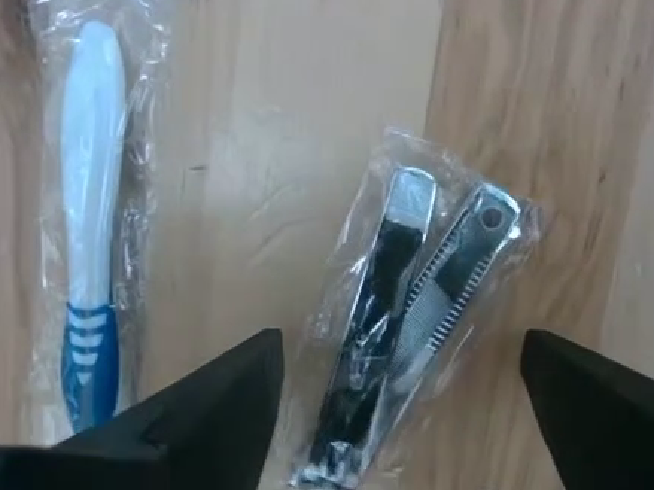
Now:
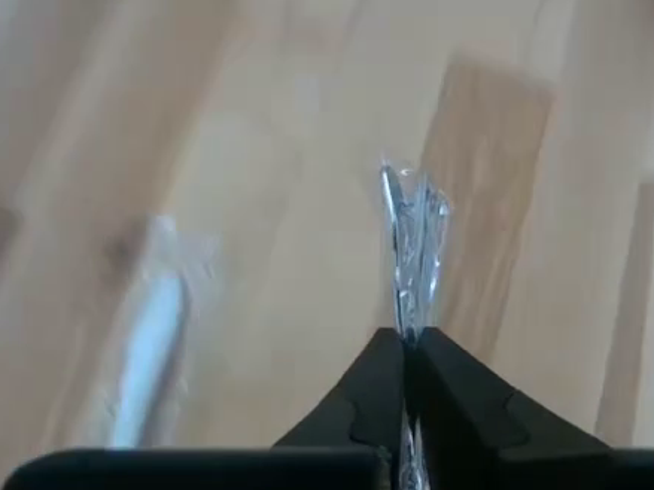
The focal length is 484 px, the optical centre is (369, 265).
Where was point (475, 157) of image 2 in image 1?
out of view
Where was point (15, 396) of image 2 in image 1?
out of view
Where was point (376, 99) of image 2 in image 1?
out of view
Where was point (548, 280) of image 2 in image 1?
out of view
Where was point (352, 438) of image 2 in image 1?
on the gripper
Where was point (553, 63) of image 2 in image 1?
out of view
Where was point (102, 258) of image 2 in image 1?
out of view
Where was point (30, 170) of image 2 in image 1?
out of view
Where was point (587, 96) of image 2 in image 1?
out of view
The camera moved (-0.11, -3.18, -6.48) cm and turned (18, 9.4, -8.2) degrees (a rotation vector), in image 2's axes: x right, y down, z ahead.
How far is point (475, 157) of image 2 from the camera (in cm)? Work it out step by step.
Same point in image 1: out of view, so can't triangulate
Estimated depth ≈ 19.3 cm
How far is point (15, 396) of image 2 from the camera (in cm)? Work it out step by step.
Same point in image 1: out of view, so can't triangulate
Estimated depth ≈ 16.1 cm
